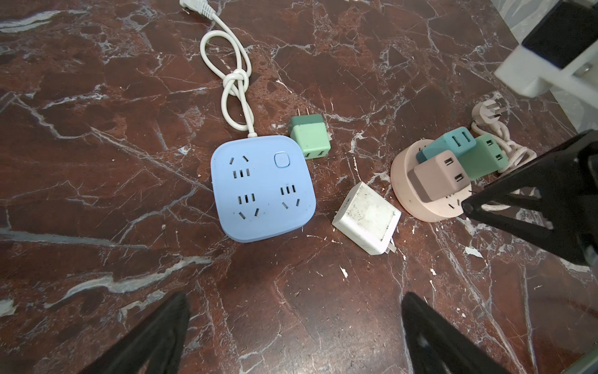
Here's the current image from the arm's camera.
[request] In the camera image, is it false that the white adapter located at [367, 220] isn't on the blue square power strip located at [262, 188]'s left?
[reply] no
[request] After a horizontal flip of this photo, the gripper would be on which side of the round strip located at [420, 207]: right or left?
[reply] right
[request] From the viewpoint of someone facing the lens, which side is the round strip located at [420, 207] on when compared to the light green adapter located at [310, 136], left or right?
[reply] left
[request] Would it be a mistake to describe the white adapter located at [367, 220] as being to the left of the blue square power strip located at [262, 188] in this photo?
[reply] yes
